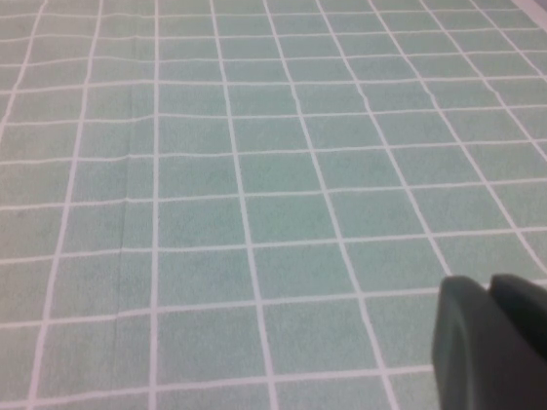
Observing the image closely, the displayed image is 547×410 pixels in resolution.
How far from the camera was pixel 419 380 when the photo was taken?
0.26 m

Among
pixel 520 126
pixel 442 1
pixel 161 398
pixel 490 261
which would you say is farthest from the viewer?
pixel 442 1

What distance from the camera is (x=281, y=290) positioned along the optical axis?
0.29m

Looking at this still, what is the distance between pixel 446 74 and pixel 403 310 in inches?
9.69

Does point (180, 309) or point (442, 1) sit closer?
point (180, 309)

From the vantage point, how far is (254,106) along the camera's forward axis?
16.06 inches

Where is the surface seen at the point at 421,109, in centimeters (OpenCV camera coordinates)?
(10.5, -6.8, 42.4)

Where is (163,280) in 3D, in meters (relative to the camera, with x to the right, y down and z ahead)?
(-0.053, 0.037, 0.285)

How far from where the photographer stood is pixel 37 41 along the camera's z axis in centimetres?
44.9

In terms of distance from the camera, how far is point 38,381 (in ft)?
0.79

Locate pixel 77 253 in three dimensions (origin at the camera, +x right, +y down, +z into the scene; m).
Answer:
(-0.098, 0.024, 0.294)

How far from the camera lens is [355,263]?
306 millimetres

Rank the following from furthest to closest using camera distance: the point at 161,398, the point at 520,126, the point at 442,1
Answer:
the point at 442,1, the point at 520,126, the point at 161,398

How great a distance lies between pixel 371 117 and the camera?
1.348ft

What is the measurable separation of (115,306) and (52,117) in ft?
0.54

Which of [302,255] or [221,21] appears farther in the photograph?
[221,21]

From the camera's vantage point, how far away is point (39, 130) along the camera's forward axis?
0.37 meters

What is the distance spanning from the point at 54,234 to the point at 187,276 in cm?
7.4

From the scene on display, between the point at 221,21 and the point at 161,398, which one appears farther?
the point at 221,21

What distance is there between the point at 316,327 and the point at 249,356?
1.39 inches

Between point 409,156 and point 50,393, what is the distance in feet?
0.82

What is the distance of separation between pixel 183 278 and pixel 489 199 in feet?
0.62

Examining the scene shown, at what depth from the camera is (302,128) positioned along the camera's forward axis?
0.39 metres
